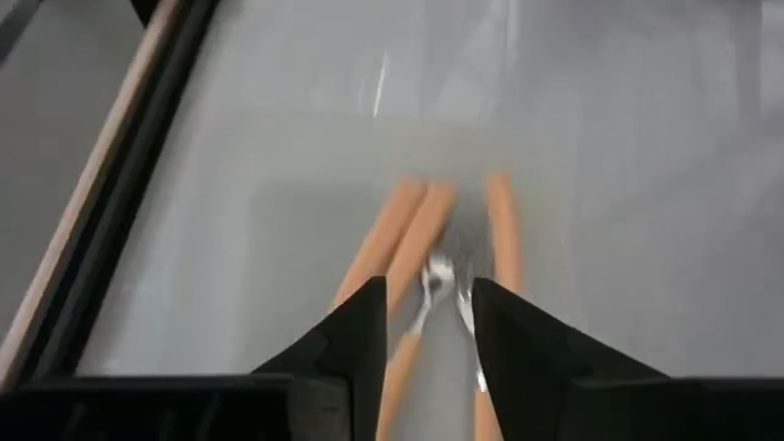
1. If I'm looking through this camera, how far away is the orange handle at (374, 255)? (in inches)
It's roughly 9.3 inches from the lens.
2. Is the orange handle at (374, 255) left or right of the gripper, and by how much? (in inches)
0.9 inches left or so.
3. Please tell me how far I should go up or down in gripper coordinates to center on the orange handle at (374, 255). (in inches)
Move the gripper 1.7 inches down.
